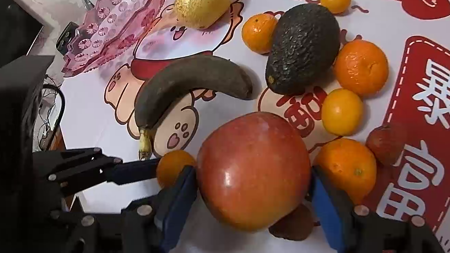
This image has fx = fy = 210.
Width-wise, the red apple at (x=252, y=164) comes in at 6.0 cm.
Of the dark avocado at (x=305, y=41) and the red apple at (x=252, y=164), the one in front from the camera's view is the red apple.
Measured point to point, the dark avocado at (x=305, y=41) and the red apple at (x=252, y=164) are 9.6 cm apart.
